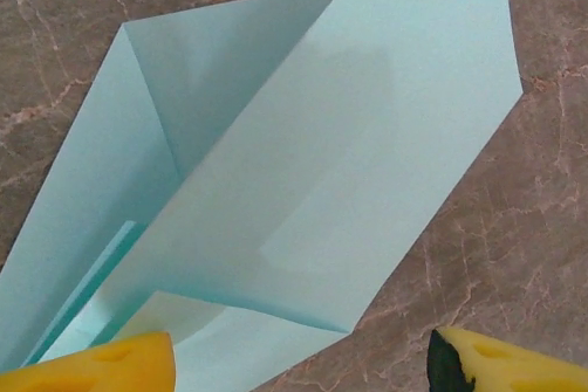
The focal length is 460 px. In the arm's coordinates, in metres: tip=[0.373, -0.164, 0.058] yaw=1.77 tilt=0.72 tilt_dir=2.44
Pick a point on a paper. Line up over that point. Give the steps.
Paper: pixel (286, 135)
Going straight down, the gripper lands at: (259, 330)
Error right in the image ≈ 0.002 m
Error up in the image ≈ 0.045 m
Image right, in the arm's axes = (cos(yaw), sin(yaw)) = (cos(1.77), sin(1.77)) = (-0.198, 0.980)
Image up, in the arm's axes = (-sin(yaw), cos(yaw)) = (-0.980, -0.198)
Move = error right × image right + error up × image up = 0.002 × (-0.198, 0.980) + 0.045 × (-0.980, -0.198) = (-0.044, -0.007) m
Target = tip + move = (0.373, -0.164) + (-0.044, -0.007) = (0.329, -0.171) m
Length of the move = √((-0.044)² + (-0.007)²) = 0.045 m
Already lined up (within 0.02 m)? 0.045 ≥ 0.02, so no
